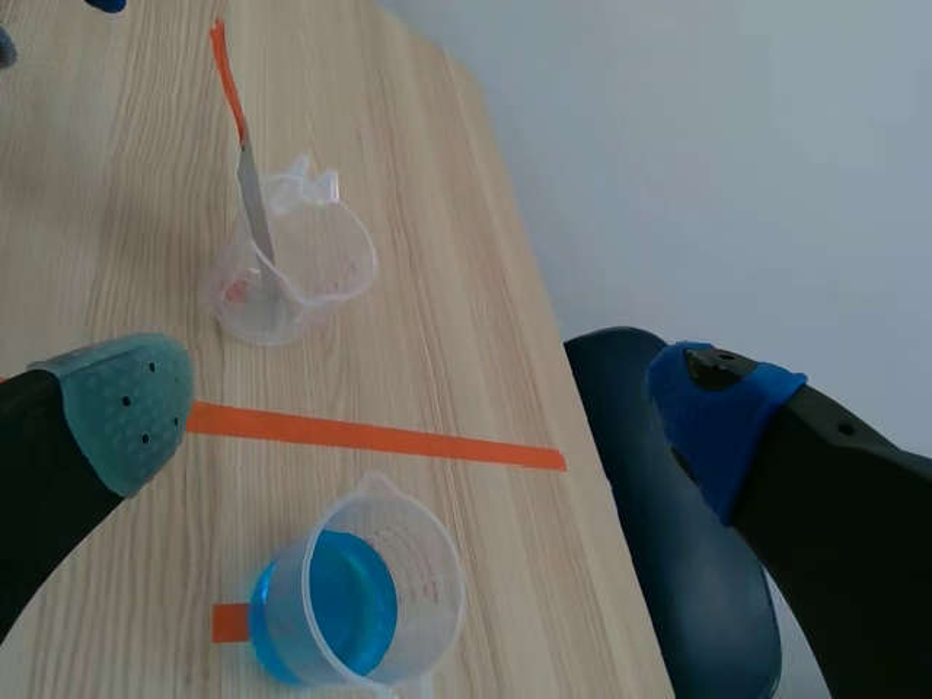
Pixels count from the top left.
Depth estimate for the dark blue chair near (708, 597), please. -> 56.3 centimeters
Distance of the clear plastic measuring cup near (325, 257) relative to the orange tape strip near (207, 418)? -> 14.0 centimeters
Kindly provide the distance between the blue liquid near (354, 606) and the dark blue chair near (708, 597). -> 39.5 centimeters
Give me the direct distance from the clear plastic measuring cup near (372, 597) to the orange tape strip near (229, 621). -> 7.7 centimeters
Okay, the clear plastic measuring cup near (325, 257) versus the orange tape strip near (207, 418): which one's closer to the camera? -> The orange tape strip
